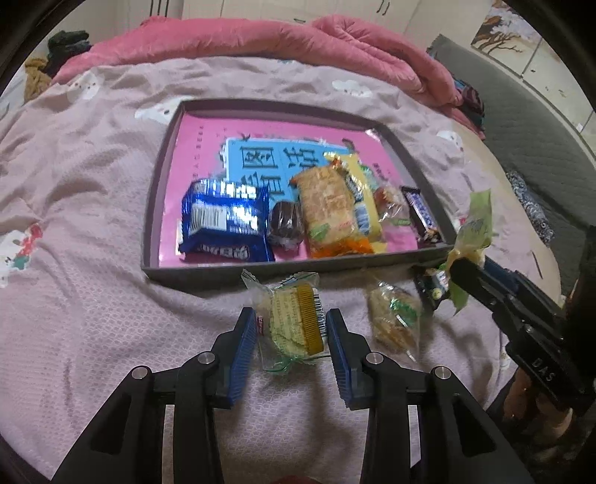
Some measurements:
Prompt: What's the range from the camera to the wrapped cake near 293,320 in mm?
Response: 108mm

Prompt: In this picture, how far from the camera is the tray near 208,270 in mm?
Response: 132mm

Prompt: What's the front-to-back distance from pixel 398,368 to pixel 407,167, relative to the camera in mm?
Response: 208mm

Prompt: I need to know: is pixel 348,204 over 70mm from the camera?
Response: yes

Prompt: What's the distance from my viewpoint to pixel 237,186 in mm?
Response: 171mm

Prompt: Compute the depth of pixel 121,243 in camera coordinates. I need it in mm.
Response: 143mm

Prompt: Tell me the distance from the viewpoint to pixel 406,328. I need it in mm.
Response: 155mm

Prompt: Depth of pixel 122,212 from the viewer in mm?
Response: 155mm

